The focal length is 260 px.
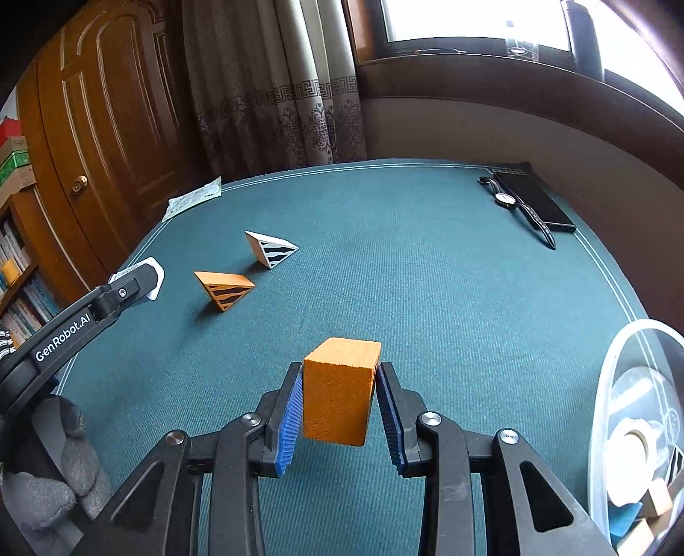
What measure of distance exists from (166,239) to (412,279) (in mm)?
418

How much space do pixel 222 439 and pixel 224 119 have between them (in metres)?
0.954

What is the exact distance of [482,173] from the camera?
380 millimetres

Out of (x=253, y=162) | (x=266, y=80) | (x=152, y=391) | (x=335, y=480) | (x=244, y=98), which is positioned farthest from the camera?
(x=253, y=162)

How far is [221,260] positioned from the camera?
0.302 metres

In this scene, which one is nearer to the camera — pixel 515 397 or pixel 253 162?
pixel 515 397

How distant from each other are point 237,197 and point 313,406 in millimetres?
445

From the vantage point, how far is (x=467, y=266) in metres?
0.233

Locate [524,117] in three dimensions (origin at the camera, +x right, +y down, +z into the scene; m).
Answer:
(0.347, -0.351, 0.321)

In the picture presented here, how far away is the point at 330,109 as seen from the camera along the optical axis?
1.855ft

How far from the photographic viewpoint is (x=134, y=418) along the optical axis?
0.166 meters

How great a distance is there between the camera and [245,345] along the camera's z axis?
8.22 inches

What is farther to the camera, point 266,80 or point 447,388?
point 266,80

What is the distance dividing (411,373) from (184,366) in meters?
0.193

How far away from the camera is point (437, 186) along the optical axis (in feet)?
1.162

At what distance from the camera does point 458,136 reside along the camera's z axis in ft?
1.513

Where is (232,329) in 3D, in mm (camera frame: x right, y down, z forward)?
(-100, 26, 223)

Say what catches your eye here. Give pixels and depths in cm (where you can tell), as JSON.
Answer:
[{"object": "clear plastic tub", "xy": [632, 385]}, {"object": "teal worktop", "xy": [427, 277], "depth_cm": 23.1}, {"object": "plain orange foam-like wedge block", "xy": [340, 402], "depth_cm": 10.5}, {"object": "striped orange wedge", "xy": [224, 289], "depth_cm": 23.0}]
